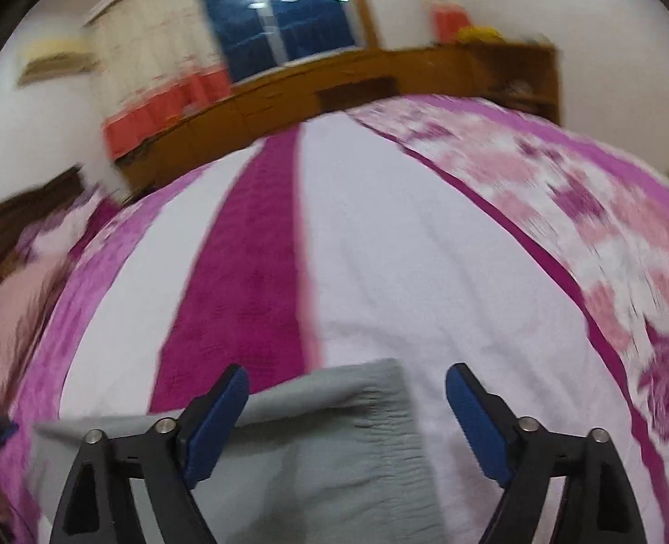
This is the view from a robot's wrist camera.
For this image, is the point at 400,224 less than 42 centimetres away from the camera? yes
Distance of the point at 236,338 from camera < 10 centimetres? no
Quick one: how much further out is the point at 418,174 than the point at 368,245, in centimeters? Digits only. 9.2
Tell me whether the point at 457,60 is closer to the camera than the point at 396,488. no
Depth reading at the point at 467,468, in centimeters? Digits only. 11.5
